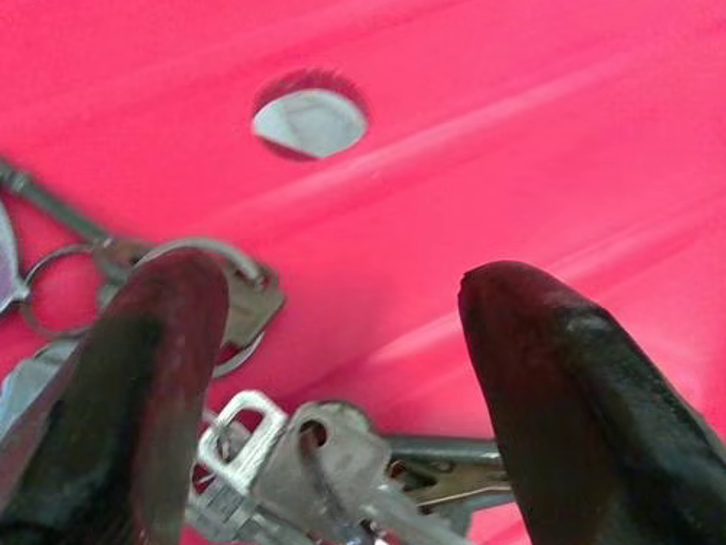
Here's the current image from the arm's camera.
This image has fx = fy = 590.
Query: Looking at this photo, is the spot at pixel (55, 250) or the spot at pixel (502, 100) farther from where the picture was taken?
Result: The spot at pixel (502, 100).
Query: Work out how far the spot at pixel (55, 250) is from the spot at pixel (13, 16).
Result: 3.0 inches.
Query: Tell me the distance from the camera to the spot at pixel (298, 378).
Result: 5.3 inches.
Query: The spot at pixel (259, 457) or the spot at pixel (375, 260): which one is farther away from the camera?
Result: The spot at pixel (375, 260).
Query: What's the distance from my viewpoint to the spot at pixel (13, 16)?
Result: 6.2 inches.
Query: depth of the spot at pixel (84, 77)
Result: 6.0 inches.
